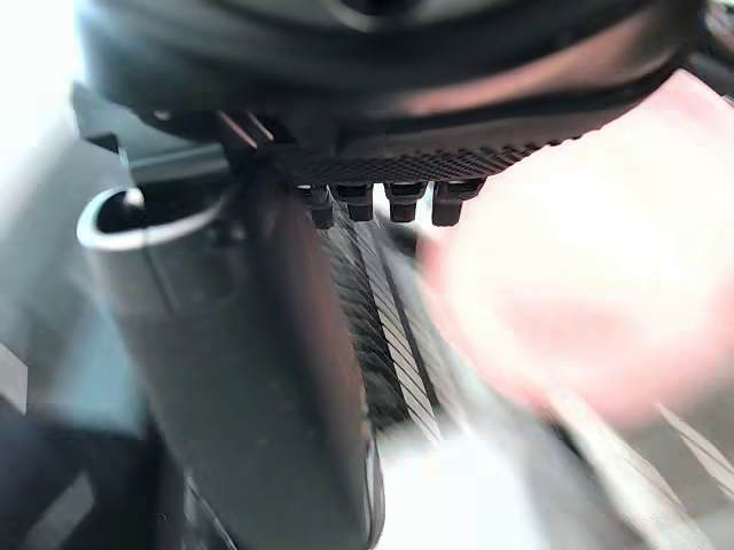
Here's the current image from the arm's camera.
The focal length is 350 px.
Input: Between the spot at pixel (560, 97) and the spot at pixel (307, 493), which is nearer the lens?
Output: The spot at pixel (560, 97) is nearer.
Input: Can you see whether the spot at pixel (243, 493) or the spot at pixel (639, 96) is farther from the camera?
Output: The spot at pixel (243, 493).
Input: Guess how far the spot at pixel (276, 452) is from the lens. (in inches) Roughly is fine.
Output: Depth: 3 inches.
